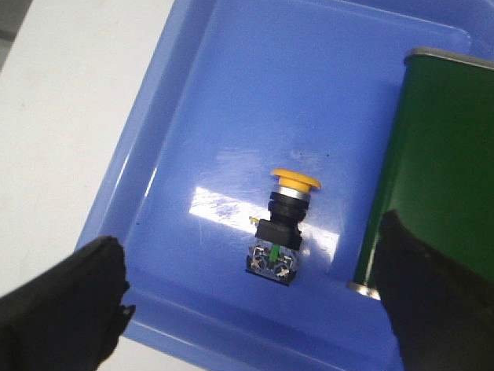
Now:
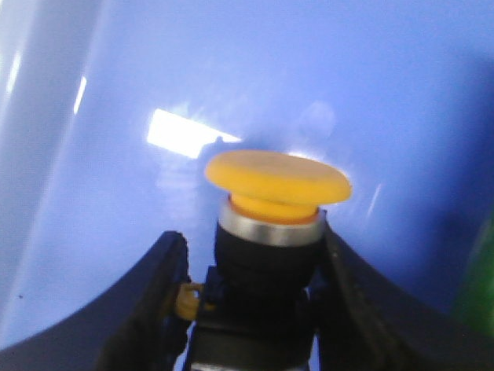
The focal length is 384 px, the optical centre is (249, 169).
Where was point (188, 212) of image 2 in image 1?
[233, 175]
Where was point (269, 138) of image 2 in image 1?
[279, 131]
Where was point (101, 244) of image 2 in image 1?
[184, 194]
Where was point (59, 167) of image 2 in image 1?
[163, 150]
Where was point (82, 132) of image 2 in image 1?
[175, 131]
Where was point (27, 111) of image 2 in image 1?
[152, 116]
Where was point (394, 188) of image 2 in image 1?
[354, 155]
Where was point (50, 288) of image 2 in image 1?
[154, 221]
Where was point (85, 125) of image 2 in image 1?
[177, 127]
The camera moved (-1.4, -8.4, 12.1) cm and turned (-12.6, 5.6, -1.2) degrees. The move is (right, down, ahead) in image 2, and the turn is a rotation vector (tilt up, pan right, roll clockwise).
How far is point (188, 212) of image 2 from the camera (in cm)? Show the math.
In image 1: (233, 175)
Lens distortion: small
With the camera's turn undone = (233, 175) rotated by (12.6, -5.6, 1.2) degrees = (195, 88)
Disparity in y = 88 - 212 = -124 px
Pixels from centre = 88 - 169 = -81 px
Depth = (focal length * move down - pixels from centre * move ahead) / disparity = (384 * (-8.4) - (-81) * 12.1) / (-124) = (-3225.6 - (-980.1)) / (-124) = -2245.5 / (-124) = 18.1 cm
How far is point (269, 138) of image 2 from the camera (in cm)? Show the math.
In image 1: (279, 131)
Lens distortion: small
With the camera's turn undone = (279, 131) rotated by (12.6, -5.6, 1.2) degrees = (244, 43)
Disparity in y = 43 - 138 = -95 px
Pixels from centre = 43 - 169 = -126 px
Depth = (focal length * move down - pixels from centre * move ahead) / disparity = (384 * (-8.4) - (-126) * 12.1) / (-95) = (-3225.6 - (-1524.6)) / (-95) = -1701 / (-95) = 17.9 cm
